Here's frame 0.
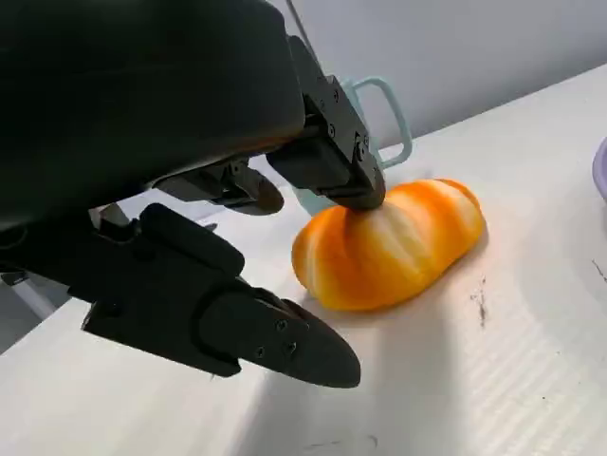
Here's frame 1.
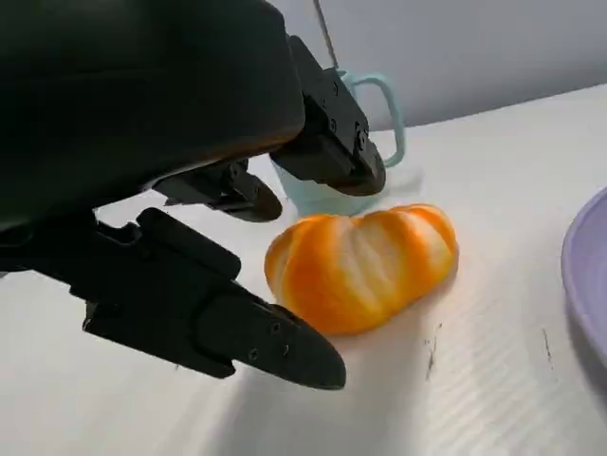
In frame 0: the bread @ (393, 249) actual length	10.0 cm
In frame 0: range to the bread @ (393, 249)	16.9 cm
